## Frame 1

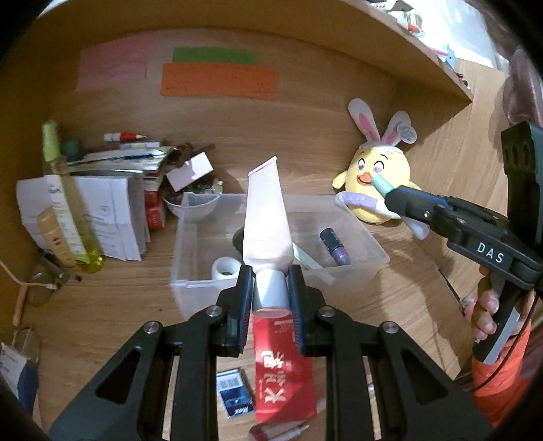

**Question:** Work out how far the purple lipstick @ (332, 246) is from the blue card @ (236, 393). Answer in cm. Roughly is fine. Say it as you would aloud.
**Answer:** Twenty-six centimetres

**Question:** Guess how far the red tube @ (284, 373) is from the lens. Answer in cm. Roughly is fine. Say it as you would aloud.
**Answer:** Sixteen centimetres

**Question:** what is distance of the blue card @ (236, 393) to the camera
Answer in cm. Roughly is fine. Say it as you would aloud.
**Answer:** Fifteen centimetres

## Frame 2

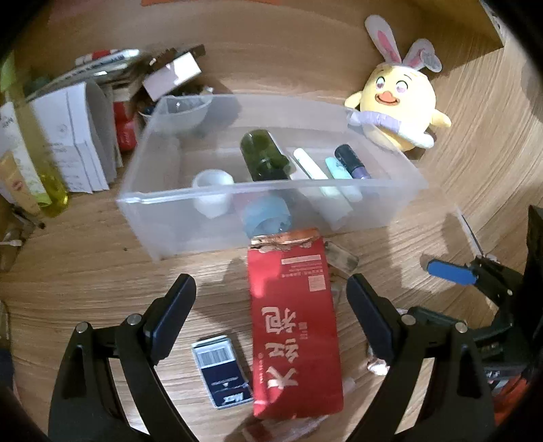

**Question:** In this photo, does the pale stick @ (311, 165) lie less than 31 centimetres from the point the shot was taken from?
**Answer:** Yep

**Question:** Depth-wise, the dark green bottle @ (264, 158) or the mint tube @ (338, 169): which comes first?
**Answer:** The dark green bottle

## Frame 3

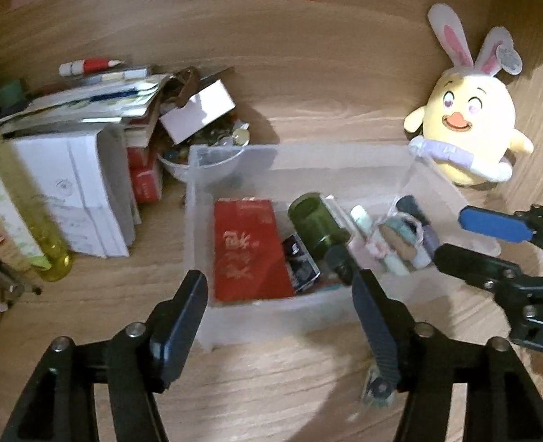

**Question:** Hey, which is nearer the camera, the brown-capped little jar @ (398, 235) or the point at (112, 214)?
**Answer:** The point at (112, 214)

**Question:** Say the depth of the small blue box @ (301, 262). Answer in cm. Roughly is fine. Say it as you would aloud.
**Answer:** Twenty-three centimetres

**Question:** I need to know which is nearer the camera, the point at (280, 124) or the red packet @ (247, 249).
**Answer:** The red packet @ (247, 249)

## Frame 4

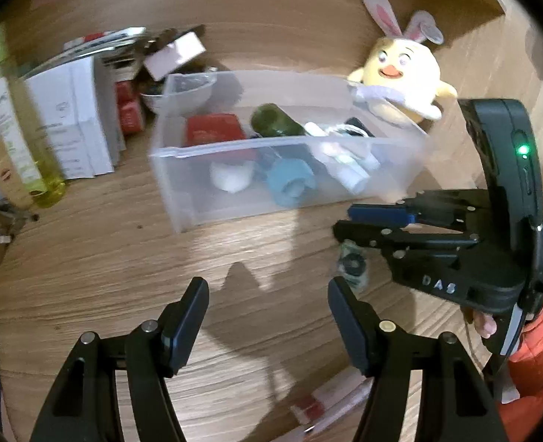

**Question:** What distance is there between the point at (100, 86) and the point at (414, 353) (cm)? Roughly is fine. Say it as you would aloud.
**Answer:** Twenty-eight centimetres

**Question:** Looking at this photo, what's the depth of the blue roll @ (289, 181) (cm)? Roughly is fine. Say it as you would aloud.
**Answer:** Seventeen centimetres

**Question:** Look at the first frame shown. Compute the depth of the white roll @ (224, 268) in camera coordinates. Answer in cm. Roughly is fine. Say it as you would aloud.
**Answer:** Twenty-six centimetres

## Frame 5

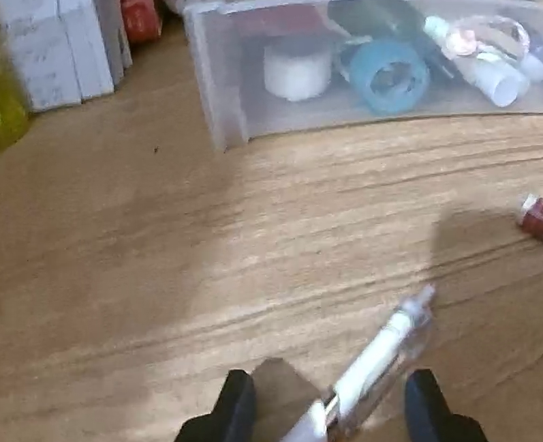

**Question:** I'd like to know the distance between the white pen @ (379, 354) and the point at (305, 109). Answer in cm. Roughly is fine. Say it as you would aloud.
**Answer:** Thirteen centimetres

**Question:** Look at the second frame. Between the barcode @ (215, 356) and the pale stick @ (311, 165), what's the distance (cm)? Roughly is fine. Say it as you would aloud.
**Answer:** Twenty-two centimetres

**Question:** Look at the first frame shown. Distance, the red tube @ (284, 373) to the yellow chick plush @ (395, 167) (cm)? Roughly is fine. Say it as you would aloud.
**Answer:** Forty centimetres

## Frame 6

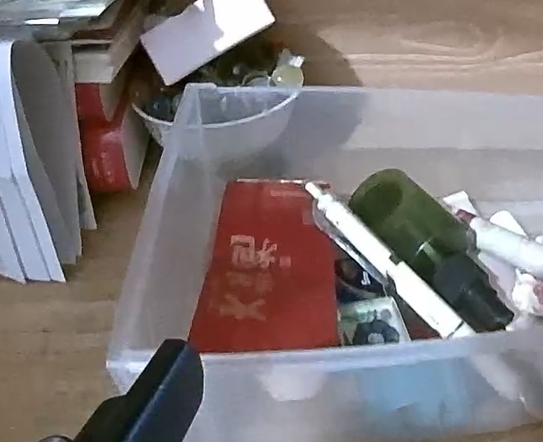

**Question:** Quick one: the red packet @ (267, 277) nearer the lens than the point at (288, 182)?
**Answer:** Yep

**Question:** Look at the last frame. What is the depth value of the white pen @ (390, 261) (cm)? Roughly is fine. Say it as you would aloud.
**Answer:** Twenty-one centimetres

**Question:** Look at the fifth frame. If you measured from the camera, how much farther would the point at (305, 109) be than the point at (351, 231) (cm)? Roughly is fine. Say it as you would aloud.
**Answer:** Four centimetres

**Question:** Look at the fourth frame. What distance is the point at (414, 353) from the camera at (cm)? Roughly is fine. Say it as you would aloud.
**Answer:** Six centimetres

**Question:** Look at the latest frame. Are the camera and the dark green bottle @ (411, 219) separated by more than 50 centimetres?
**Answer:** Nope

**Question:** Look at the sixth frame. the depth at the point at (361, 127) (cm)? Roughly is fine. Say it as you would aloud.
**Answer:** Twenty-six centimetres

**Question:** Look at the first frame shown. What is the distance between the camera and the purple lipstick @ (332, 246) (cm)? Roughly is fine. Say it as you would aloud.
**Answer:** Thirty-three centimetres

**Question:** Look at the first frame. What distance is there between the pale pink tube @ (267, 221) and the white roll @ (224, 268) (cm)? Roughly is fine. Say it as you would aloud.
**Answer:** Fourteen centimetres

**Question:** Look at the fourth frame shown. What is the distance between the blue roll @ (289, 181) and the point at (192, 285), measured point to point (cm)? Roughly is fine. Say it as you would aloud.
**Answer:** Ten centimetres

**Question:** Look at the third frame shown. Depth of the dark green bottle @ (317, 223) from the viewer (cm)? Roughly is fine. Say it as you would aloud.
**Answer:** Twenty-four centimetres

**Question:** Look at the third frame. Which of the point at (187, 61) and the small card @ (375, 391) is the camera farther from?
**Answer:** The point at (187, 61)

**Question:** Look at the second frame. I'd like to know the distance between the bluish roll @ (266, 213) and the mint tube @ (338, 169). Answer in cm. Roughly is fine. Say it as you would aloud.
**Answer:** Fifteen centimetres

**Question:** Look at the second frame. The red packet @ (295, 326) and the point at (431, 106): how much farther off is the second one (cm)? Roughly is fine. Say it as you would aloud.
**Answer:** Thirteen centimetres

